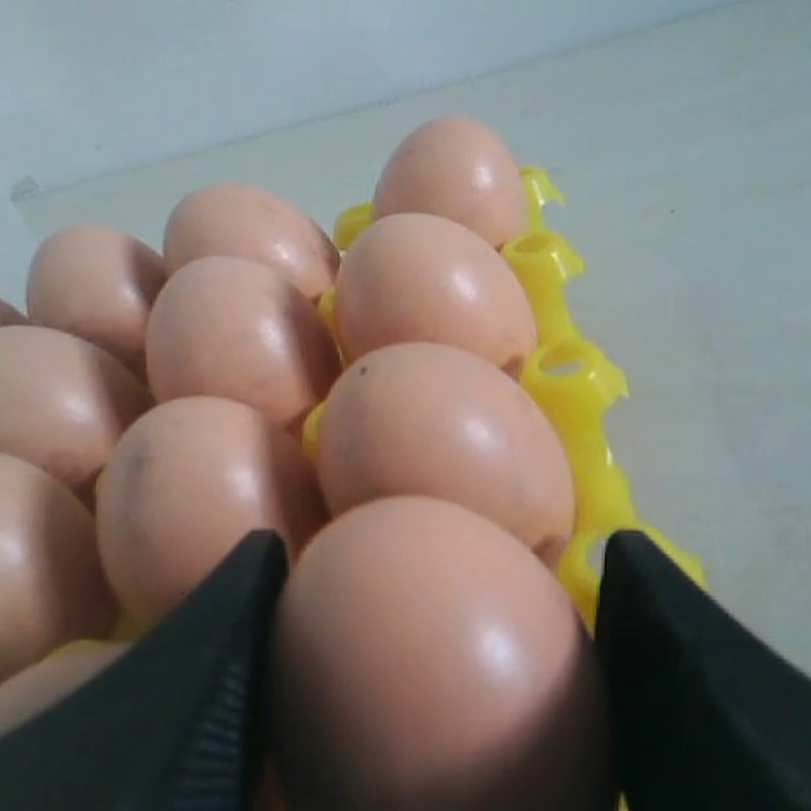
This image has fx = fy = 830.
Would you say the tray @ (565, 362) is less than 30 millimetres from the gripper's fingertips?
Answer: no
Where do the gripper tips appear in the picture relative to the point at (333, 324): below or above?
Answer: below
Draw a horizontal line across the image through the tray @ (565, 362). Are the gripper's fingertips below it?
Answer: yes
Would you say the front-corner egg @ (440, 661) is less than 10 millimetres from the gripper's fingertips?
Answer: no
